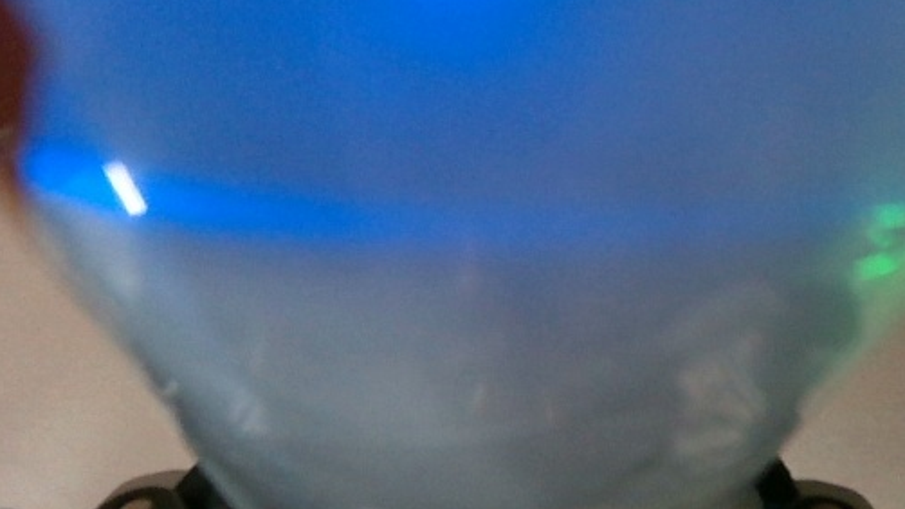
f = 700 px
To center the can seen at 511,185 on the tool axis, the gripper moves 2mm to the right and 60mm up.
